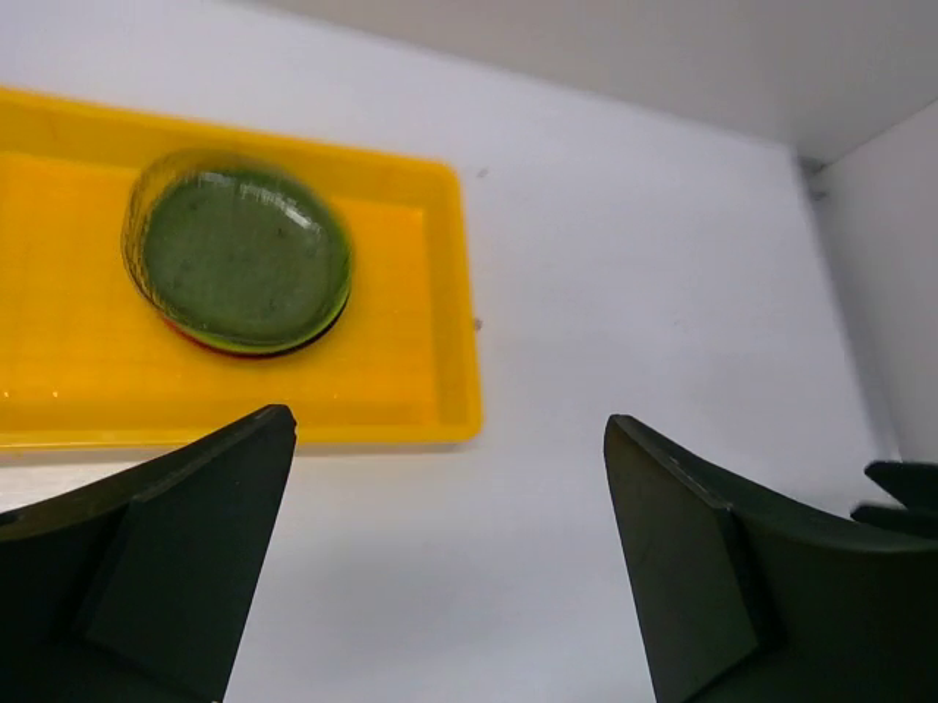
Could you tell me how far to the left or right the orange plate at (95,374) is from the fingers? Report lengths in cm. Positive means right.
-25.9
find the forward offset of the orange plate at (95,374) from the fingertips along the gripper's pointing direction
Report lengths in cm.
16.2
